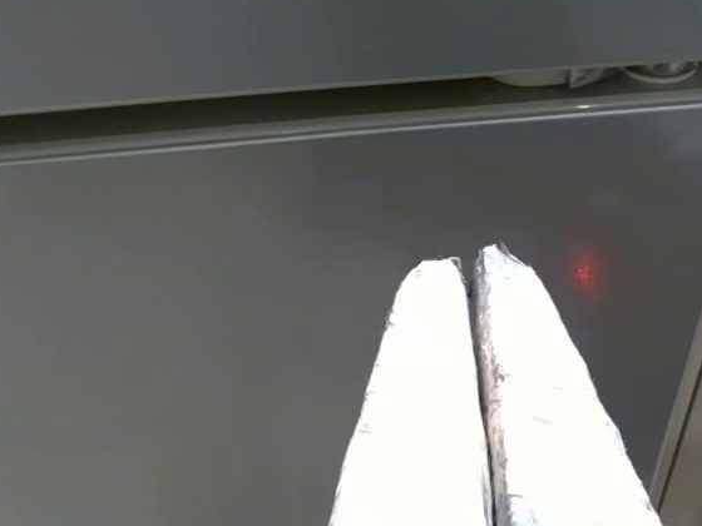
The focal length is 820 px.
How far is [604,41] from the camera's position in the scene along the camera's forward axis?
204 millimetres

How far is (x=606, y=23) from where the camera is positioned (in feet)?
0.659

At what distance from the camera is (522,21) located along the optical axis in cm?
20.3

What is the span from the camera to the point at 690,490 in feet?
1.478
